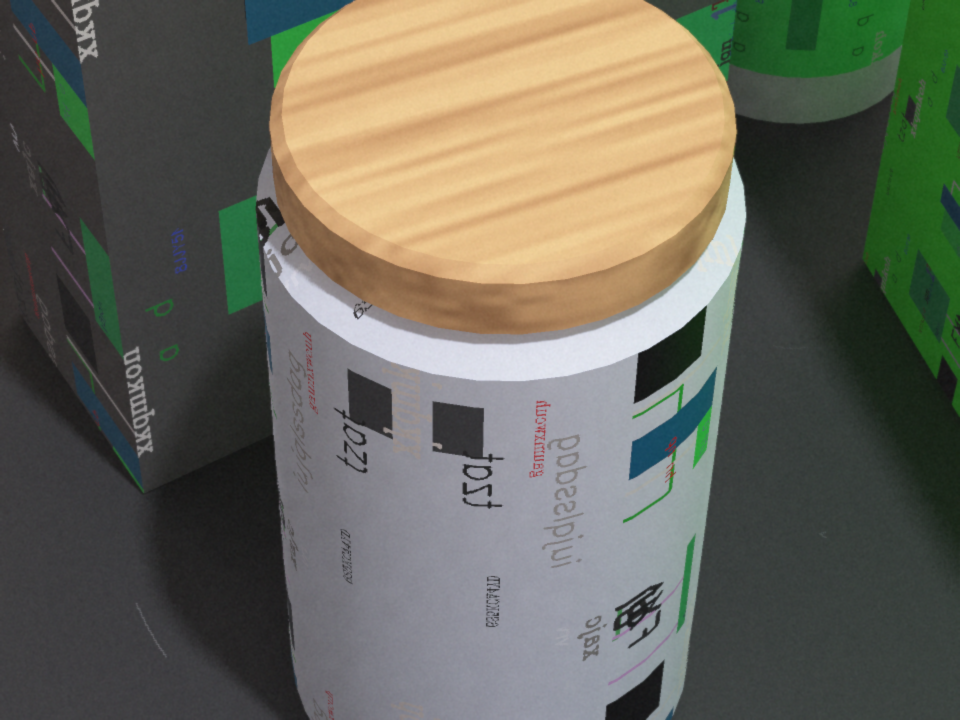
For this image, determine the depth of pixel (738,313).
A. 56 cm
B. 26 cm
C. 12 cm
Answer: A. 56 cm
What's the distance to the jar at pixel (496,353) from the camera position?
A. 37 cm
B. 78 cm
Answer: A. 37 cm
Quick one: pixel (250,149) nearer the lens than pixel (440,545)?
A. No
B. Yes
Answer: A. No
Could you figure out which of pixel (476,710) and pixel (896,423) is farther away?
A. pixel (896,423)
B. pixel (476,710)
Answer: A. pixel (896,423)
Looking at this photo, is pixel (651,186) or pixel (851,284) farther from where the picture was taken?
A. pixel (851,284)
B. pixel (651,186)
Answer: A. pixel (851,284)
how far is the jar at pixel (496,353) from pixel (651,186) in real life
I need it in centimeters. Roughly is fine.
Answer: 3 cm
